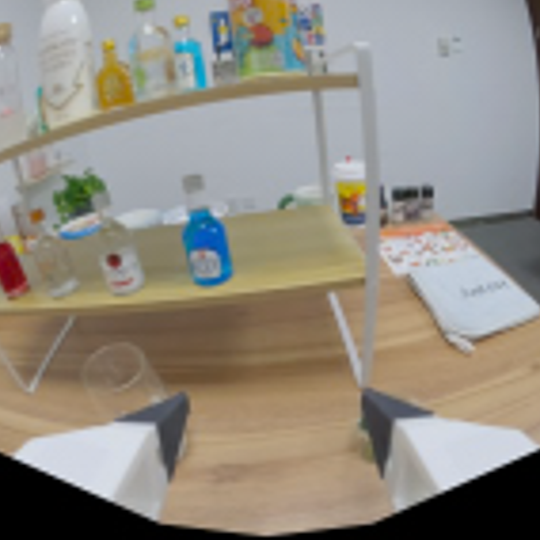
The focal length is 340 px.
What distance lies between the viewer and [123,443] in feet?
0.261

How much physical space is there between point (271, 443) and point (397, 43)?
7.300 feet

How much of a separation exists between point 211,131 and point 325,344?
70.67 inches

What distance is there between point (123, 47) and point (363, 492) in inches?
90.31

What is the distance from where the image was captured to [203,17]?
152.7 cm

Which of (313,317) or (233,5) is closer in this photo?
(233,5)

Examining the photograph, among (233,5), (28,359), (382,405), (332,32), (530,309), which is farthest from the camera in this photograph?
(332,32)

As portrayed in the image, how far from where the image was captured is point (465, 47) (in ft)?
5.275

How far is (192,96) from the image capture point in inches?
8.14

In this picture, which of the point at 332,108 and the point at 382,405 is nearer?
the point at 382,405

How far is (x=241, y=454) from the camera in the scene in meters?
0.310

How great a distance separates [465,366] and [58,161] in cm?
184.8

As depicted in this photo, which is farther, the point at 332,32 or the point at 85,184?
the point at 332,32

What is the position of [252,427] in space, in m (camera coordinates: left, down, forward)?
(0.018, 0.176, 0.340)

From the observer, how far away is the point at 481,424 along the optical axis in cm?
28.1

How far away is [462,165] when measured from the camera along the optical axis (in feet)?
6.734

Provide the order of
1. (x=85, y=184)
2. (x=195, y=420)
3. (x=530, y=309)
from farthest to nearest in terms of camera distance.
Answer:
1. (x=85, y=184)
2. (x=530, y=309)
3. (x=195, y=420)

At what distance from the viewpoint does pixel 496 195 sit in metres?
2.176

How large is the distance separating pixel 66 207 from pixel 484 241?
2.613 metres

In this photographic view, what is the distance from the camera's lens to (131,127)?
6.077ft

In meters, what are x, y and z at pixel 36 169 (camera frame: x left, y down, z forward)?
(1.133, -0.458, 1.258)

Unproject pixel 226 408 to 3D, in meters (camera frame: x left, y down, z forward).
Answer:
(0.051, 0.165, 0.366)

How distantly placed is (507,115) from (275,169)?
1.882 m
